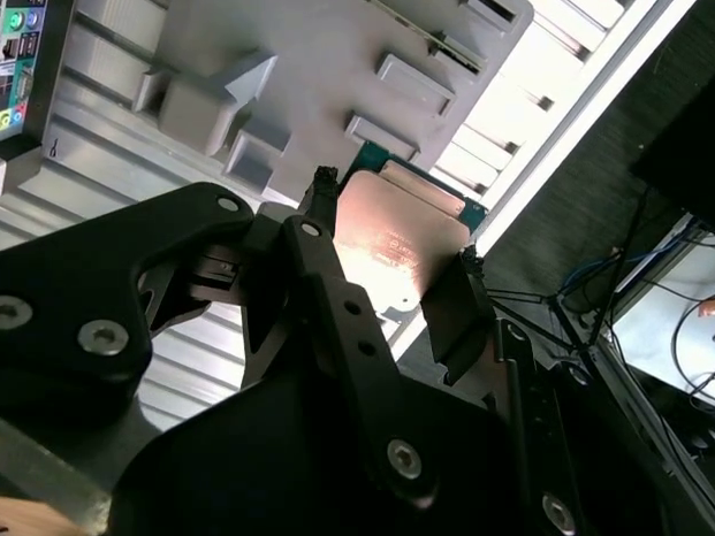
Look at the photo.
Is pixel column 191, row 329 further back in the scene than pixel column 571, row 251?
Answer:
No.
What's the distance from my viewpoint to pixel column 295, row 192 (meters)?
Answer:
0.4
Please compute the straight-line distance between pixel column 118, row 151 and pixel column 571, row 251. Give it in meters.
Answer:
1.3
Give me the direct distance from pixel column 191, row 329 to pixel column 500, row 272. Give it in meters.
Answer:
1.1
